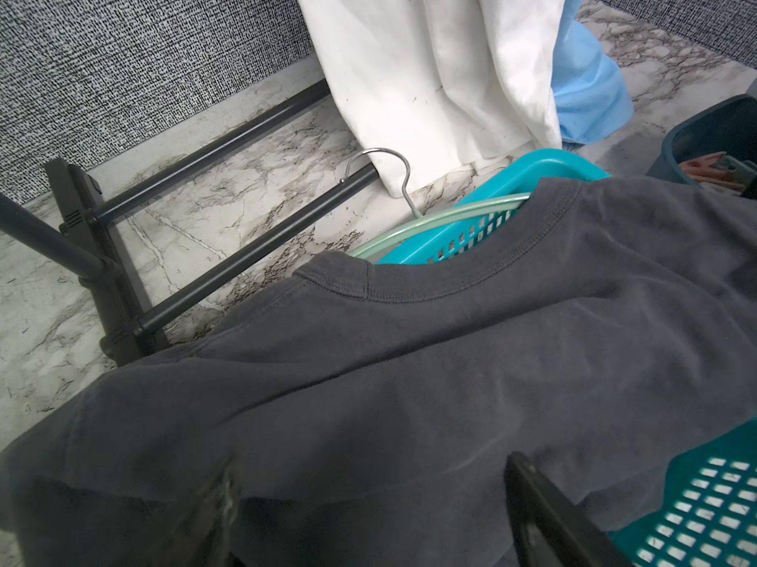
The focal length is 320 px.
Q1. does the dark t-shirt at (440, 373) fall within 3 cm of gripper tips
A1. Nope.

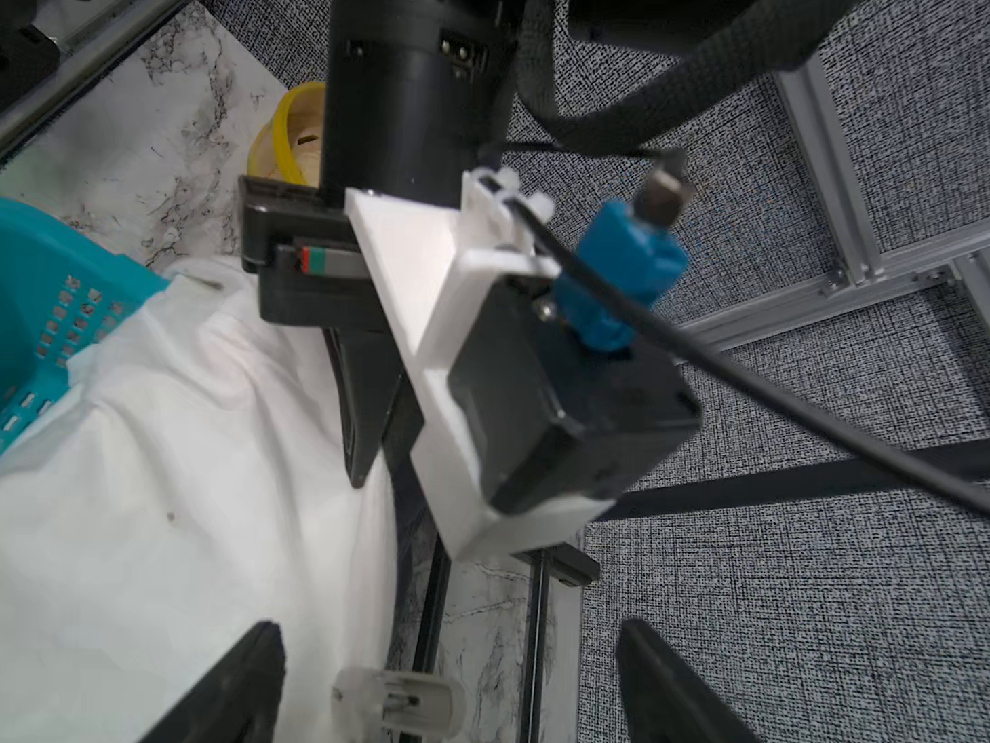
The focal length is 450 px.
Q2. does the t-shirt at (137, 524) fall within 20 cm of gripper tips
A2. Yep.

